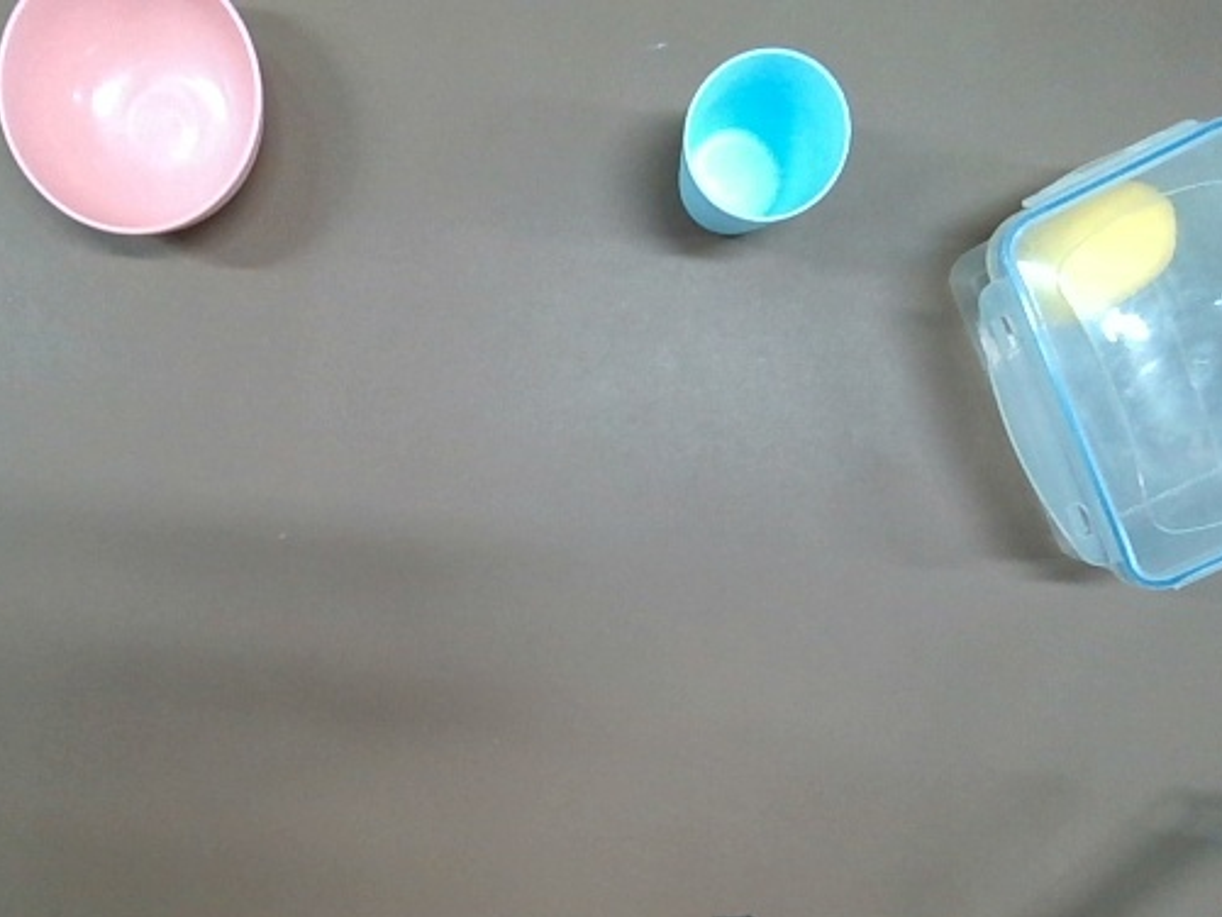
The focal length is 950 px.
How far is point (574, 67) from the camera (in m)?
0.508
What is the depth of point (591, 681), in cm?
56.4
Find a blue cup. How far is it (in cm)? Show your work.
Pixel: (767, 132)
Endpoints: (764, 49), (764, 223)
Apparent size = 223 - 49 = 174 px
Actual size ≈ 9.0 cm
Depth = focal length · actual size / apparent size = 950 · 9.0 / 174 = 49.1 cm
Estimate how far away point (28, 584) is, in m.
0.568
